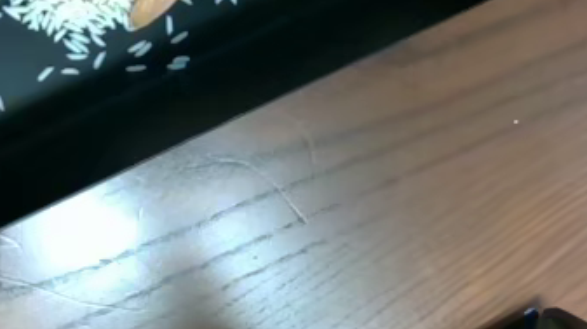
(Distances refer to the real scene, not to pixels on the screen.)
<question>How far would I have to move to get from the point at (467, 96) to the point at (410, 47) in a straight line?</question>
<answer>0.038 m.</answer>
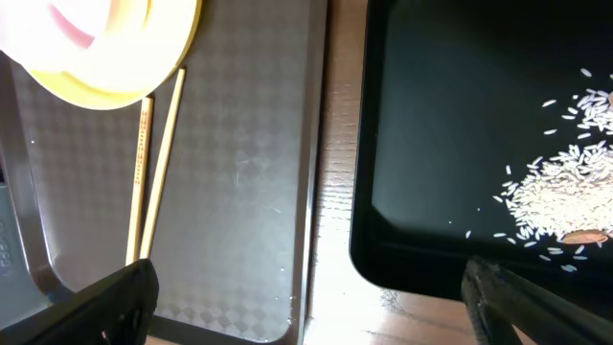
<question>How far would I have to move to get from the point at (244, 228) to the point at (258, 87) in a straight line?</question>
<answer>0.113 m.</answer>
